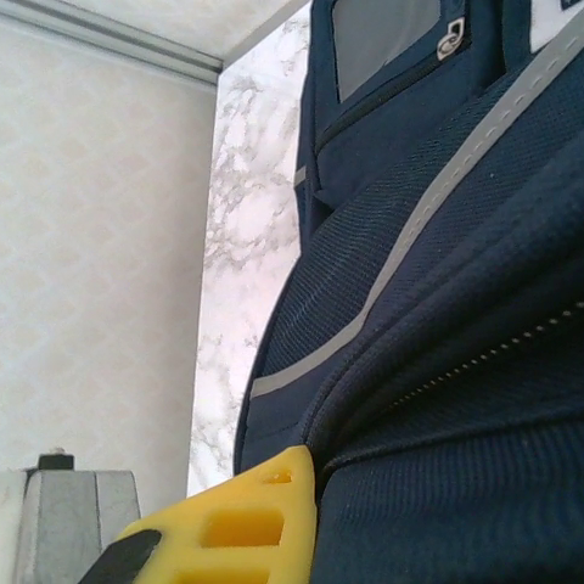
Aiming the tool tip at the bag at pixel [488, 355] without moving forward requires 0.02 m right and 0.03 m up.
